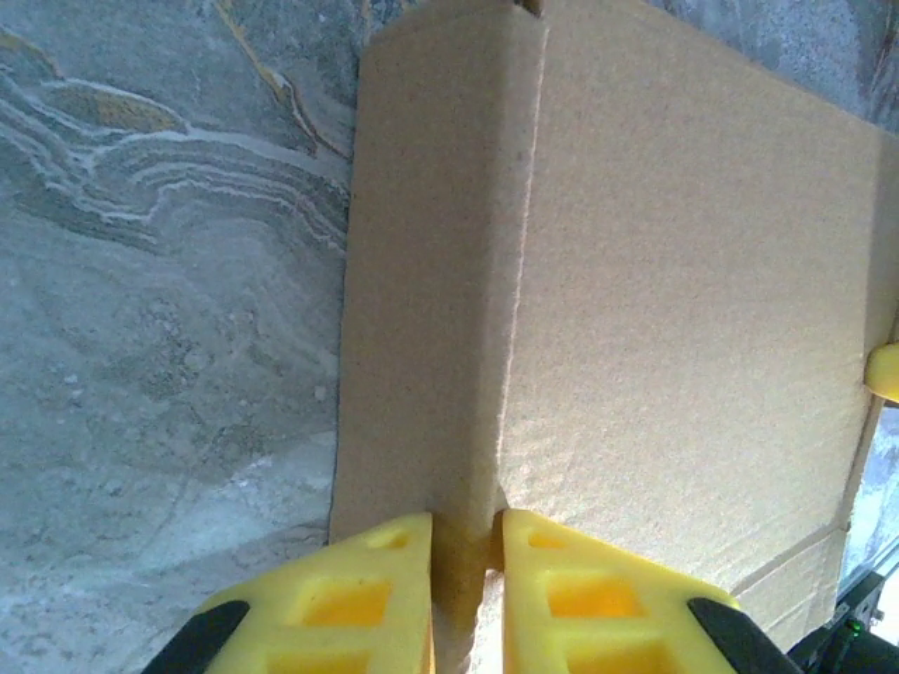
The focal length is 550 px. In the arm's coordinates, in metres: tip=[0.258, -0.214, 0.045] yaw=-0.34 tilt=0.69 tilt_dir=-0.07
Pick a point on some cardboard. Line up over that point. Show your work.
Cardboard: at (622, 263)
Going straight down, the gripper lands at: (464, 545)
Offset right in the picture ≈ 0.033 m
Offset up in the picture ≈ 0.045 m
Picture right, in the arm's axes = (cos(yaw), sin(yaw)) = (cos(-0.34), sin(-0.34)) = (0.943, -0.333)
Picture up, in the arm's axes = (-sin(yaw), cos(yaw)) = (0.333, 0.943)
Move = offset right · picture right + offset up · picture up = 0.033 · (0.943, -0.333) + 0.045 · (0.333, 0.943) = (0.046, 0.031) m
New position = tip + move = (0.258, -0.214) + (0.046, 0.031) = (0.304, -0.183) m
Length of the move = √(0.046² + 0.031²) = 0.055 m
Lined up already (within 0.02 m)? 0.055 ≥ 0.02, so no
